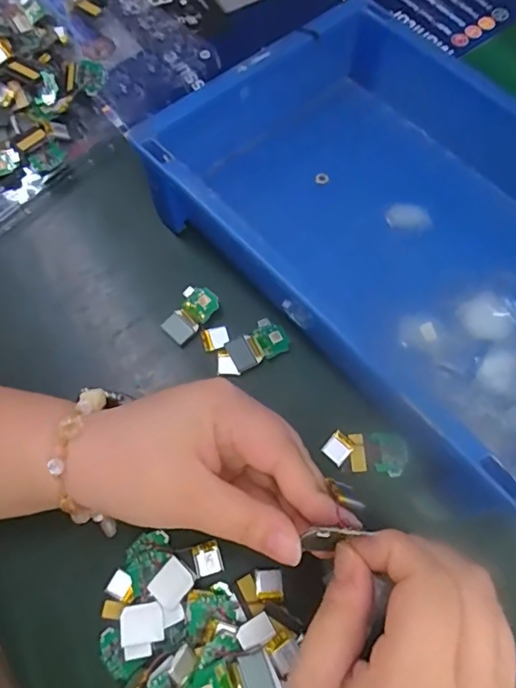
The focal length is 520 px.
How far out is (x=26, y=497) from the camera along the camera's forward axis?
252mm

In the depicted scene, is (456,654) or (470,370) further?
(470,370)

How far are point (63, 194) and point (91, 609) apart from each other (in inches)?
11.11

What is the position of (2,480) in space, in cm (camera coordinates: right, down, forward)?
(-12.1, 6.5, 24.7)

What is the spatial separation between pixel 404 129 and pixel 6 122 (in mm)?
298

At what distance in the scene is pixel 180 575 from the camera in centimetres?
27.5

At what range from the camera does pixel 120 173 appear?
388 mm

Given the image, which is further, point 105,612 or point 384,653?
point 105,612

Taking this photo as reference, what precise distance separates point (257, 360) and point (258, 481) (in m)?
0.088

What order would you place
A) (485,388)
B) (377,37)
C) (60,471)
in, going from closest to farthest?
(60,471), (485,388), (377,37)

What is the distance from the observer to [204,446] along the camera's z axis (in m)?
0.227

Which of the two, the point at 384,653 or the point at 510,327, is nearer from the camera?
the point at 384,653

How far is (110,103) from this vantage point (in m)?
0.411

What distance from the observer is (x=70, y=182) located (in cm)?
38.9

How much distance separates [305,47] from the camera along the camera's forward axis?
14.09 inches

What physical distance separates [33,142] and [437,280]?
12.02 inches

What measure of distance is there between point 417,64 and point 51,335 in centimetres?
32.4

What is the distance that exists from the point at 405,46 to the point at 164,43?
0.198 metres

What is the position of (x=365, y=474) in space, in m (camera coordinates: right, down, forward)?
(0.062, 0.076, 0.301)

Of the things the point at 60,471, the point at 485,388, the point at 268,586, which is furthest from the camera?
the point at 485,388

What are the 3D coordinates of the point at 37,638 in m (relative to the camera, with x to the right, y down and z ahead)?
(-0.122, 0.163, 0.288)

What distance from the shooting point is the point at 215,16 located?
0.466 m

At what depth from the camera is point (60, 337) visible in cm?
34.3
